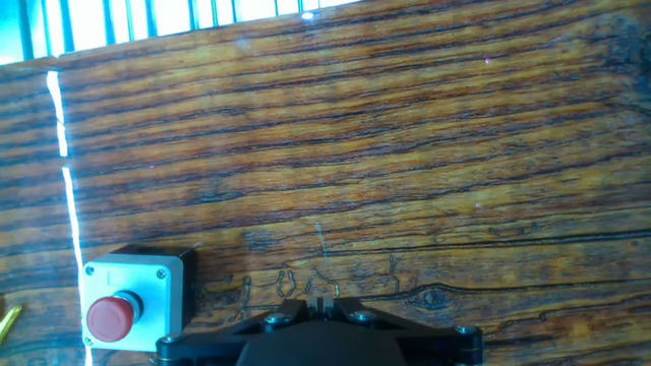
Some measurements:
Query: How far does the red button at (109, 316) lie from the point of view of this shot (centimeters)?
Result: Estimated at 33.9 cm.
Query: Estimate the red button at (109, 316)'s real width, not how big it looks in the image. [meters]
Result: Roughly 0.032 m.
